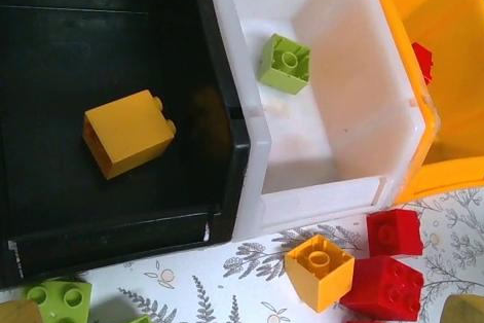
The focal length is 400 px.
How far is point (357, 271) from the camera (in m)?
0.268
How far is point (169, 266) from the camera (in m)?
0.236
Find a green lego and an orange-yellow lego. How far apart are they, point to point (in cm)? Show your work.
Green lego: pixel (286, 58), depth ≈ 29.8 cm
Orange-yellow lego: pixel (318, 266), depth ≈ 25.1 cm
Difference in the image plane ≈ 14.5 cm
Depth difference = 29.8 - 25.1 = 4.7 cm
Straight-line distance = √(difference in the image plane² + depth difference²) = √(14.5² + 4.7²) = 15.2 cm
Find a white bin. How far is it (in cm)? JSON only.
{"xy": [334, 145], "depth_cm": 30.3}
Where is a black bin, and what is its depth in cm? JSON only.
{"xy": [71, 16], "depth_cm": 25.7}
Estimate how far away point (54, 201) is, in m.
0.220
